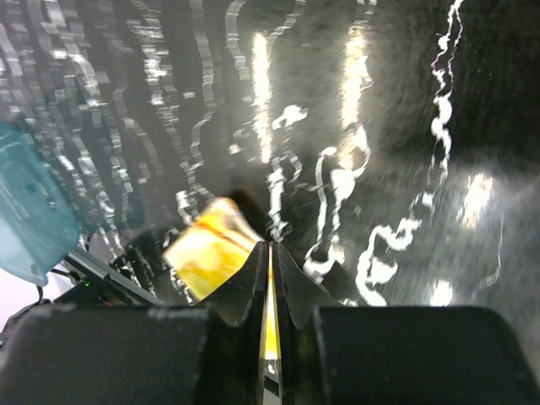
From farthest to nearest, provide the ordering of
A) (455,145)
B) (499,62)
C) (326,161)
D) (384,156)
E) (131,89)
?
(131,89) → (326,161) → (384,156) → (455,145) → (499,62)

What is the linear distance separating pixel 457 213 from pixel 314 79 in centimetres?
9.8

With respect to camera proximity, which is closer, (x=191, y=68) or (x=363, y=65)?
(x=363, y=65)

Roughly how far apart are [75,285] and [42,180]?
0.189 meters

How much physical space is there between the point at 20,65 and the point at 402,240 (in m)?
0.415

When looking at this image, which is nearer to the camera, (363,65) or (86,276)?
(363,65)

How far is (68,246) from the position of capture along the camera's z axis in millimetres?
493

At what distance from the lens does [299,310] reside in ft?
0.261

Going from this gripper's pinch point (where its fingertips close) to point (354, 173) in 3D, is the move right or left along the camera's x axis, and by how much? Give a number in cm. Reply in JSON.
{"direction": "right", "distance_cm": 4.7}

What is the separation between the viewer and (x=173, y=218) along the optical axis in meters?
0.319

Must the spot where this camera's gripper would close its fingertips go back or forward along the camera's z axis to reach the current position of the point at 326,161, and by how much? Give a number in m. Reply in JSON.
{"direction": "forward", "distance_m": 0.039}

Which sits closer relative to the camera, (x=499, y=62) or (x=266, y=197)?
(x=499, y=62)

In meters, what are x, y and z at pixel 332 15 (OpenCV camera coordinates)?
(0.027, -0.087, 0.150)

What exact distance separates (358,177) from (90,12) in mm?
233

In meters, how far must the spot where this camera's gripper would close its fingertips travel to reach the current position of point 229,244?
0.142

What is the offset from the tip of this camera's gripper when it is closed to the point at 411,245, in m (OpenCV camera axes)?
(0.079, 0.003, 0.034)

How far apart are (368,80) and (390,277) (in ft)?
0.382

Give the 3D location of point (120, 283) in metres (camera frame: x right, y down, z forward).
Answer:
(-0.237, 0.119, 0.509)

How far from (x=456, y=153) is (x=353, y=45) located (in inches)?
2.67

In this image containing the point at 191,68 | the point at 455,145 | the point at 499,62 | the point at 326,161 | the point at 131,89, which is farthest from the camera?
the point at 131,89

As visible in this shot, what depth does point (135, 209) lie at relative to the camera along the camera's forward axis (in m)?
0.357

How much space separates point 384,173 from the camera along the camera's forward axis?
0.564ft

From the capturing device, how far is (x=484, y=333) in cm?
3.3

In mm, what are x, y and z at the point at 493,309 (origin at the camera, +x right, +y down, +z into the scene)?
(116, 55, 173)

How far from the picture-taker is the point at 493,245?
157mm

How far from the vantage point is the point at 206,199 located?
27.3 cm

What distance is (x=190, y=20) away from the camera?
196mm
